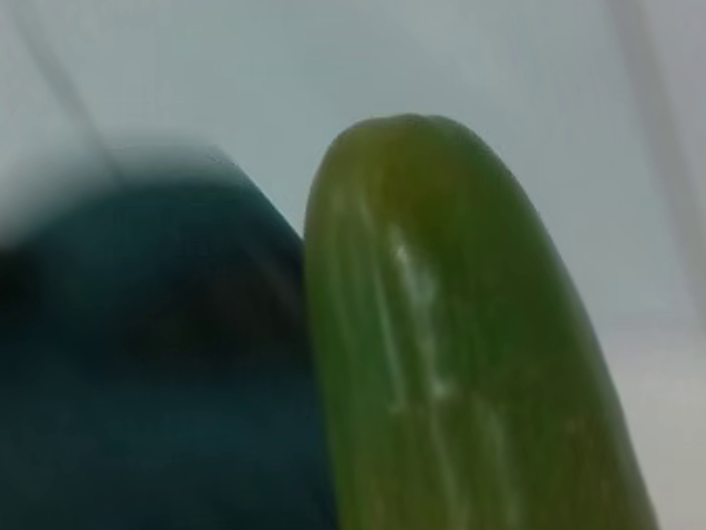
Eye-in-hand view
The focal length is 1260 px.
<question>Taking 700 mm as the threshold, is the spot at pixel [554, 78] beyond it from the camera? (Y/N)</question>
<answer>N</answer>
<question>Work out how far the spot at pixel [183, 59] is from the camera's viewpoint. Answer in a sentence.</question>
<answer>In camera coordinates, the spot at pixel [183, 59] has a depth of 625 mm.</answer>
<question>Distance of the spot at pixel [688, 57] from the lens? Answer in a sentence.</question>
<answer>From where the picture was taken, the spot at pixel [688, 57] is about 473 mm away.</answer>
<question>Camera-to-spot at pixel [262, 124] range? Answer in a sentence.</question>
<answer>The distance between the camera and the spot at pixel [262, 124] comes out to 623 mm.</answer>
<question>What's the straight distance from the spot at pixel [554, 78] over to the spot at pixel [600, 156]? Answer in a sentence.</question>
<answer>The spot at pixel [554, 78] and the spot at pixel [600, 156] are 38 mm apart.</answer>
